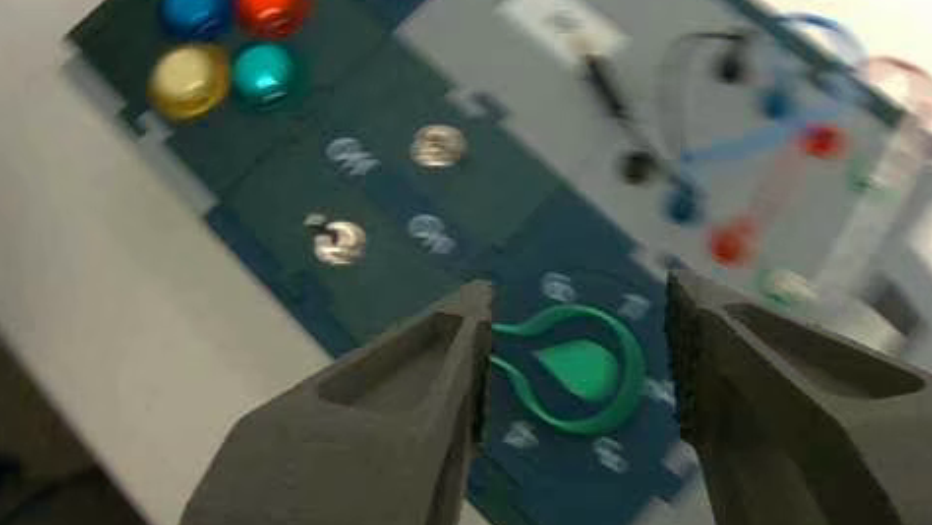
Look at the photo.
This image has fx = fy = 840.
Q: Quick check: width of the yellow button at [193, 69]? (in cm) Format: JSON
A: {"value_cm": 3.1}
